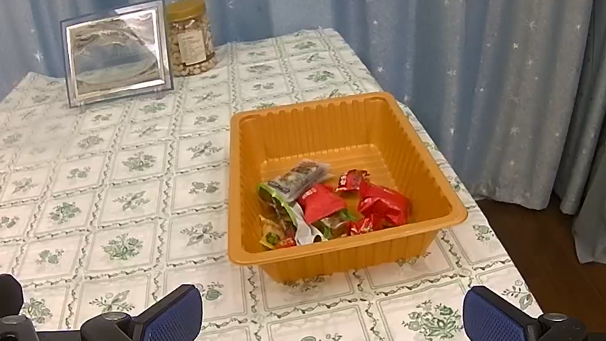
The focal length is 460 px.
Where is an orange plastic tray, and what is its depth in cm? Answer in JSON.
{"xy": [366, 130], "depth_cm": 60.8}
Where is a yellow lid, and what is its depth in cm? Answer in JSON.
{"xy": [183, 9], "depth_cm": 80.2}
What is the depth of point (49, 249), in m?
0.482
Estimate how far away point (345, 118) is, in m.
0.598
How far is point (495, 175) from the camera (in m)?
1.545
